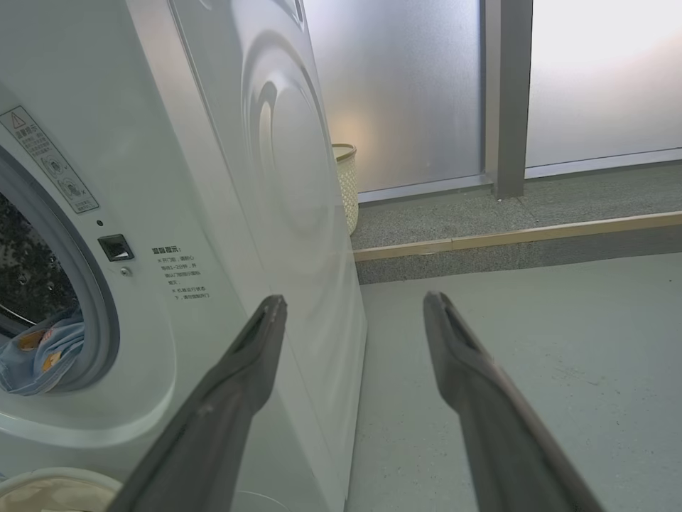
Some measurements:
Looking at the surface at column 3, row 434 and the surface at column 155, row 358, what sits nearer the lens is the surface at column 155, row 358.
Measured from the camera, the farther of the surface at column 165, row 256 and the surface at column 506, row 356 is the surface at column 506, row 356.
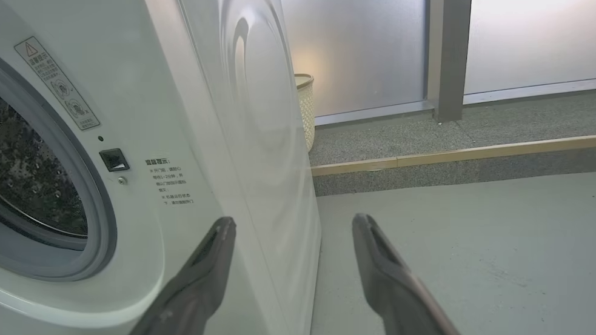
Looking at the surface at column 242, row 143 and the surface at column 295, row 3, what sits nearer the lens is the surface at column 242, row 143.
Measured from the camera, the farther of the surface at column 82, row 330 and the surface at column 384, row 46 is the surface at column 384, row 46.
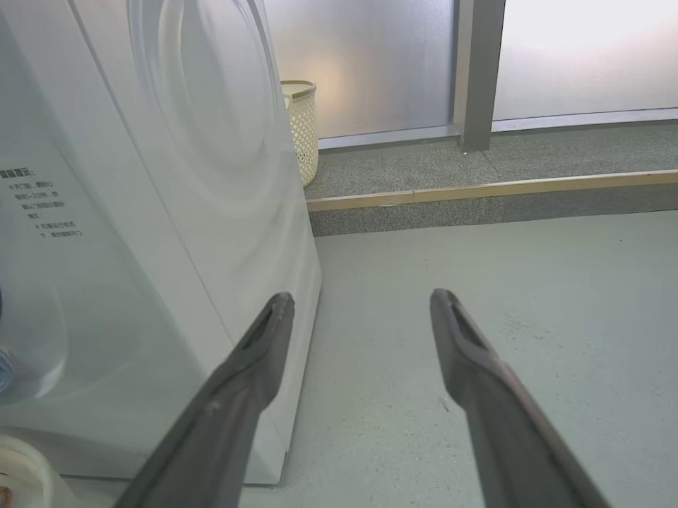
Looking at the surface at column 319, row 112 and the surface at column 174, row 100, what sits nearer the lens is the surface at column 174, row 100.
Measured from the camera, the farther of the surface at column 307, row 320 and the surface at column 508, row 37 is the surface at column 508, row 37.
